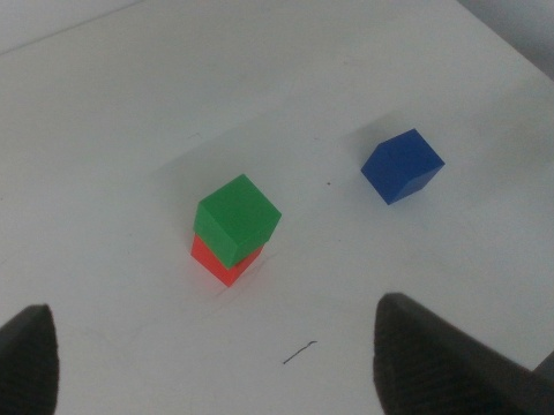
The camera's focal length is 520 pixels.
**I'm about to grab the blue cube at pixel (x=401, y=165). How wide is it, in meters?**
approx. 0.072 m

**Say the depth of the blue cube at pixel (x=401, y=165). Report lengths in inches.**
approx. 20.7 in

